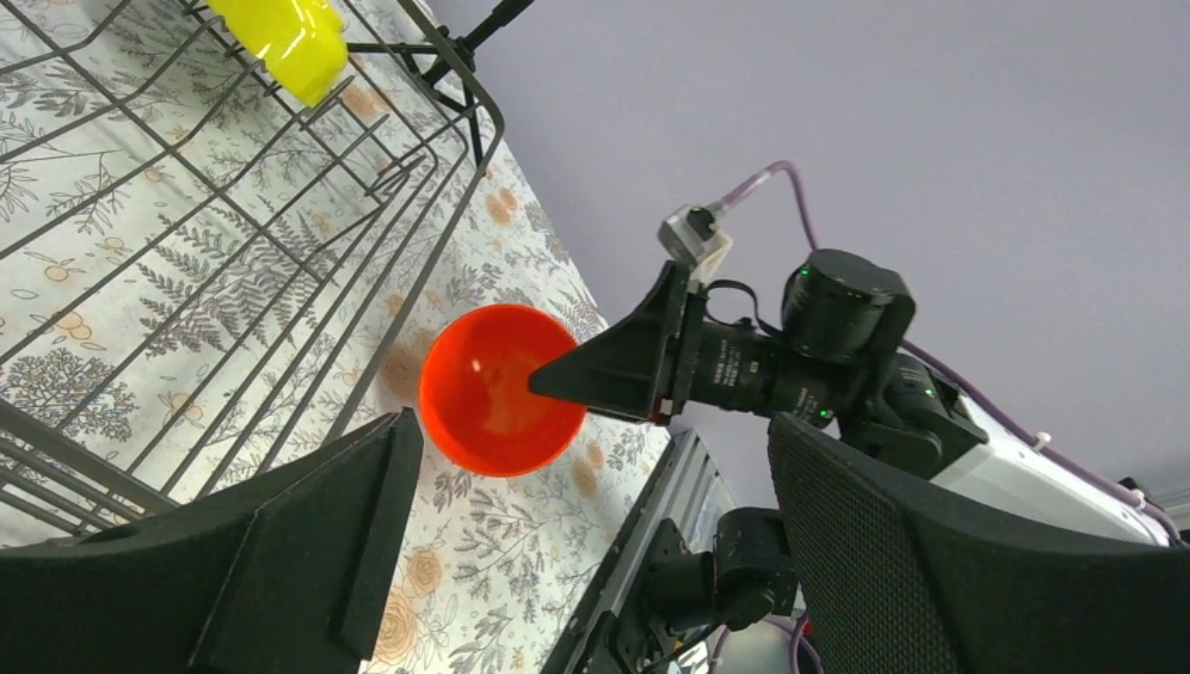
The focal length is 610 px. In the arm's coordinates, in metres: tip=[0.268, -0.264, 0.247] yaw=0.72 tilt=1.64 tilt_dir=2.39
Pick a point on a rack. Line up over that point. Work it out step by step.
Rack: pixel (229, 218)
Going straight down, the gripper lands at: (137, 639)
Offset right in the image ≈ -0.072 m (as if seen from straight overhead; perspective puts the point's pixel right of the landing spot)
Offset up in the image ≈ 0.230 m
Image right, in the arm's axes = (cos(yaw), sin(yaw)) = (cos(0.72), sin(0.72)) = (0.752, 0.659)
Image up, in the arm's axes = (-sin(yaw), cos(yaw)) = (-0.659, 0.752)
Move = offset right × image right + offset up × image up = -0.072 × (0.752, 0.659) + 0.230 × (-0.659, 0.752) = (-0.206, 0.126) m
Goal = tip + move = (0.268, -0.264) + (-0.206, 0.126) = (0.062, -0.138) m
Length of the move = √((-0.206)² + 0.126²) = 0.241 m
Lined up before moving (within 0.02 m)? 0.241 ≥ 0.02, so no
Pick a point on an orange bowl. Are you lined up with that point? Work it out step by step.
Orange bowl: pixel (501, 428)
Going straight down, the gripper lands at: (137, 639)
Offset right in the image ≈ 0.125 m
Offset up in the image ≈ 0.162 m
Image right, in the arm's axes = (cos(yaw), sin(yaw)) = (cos(0.72), sin(0.72)) = (0.752, 0.659)
Image up, in the arm's axes = (-sin(yaw), cos(yaw)) = (-0.659, 0.752)
Move = offset right × image right + offset up × image up = 0.125 × (0.752, 0.659) + 0.162 × (-0.659, 0.752) = (-0.013, 0.204) m
Goal = tip + move = (0.268, -0.264) + (-0.013, 0.204) = (0.255, -0.060) m
Length of the move = √((-0.013)² + 0.204²) = 0.204 m
Lined up (within 0.02 m)? 0.204 ≥ 0.02, so no
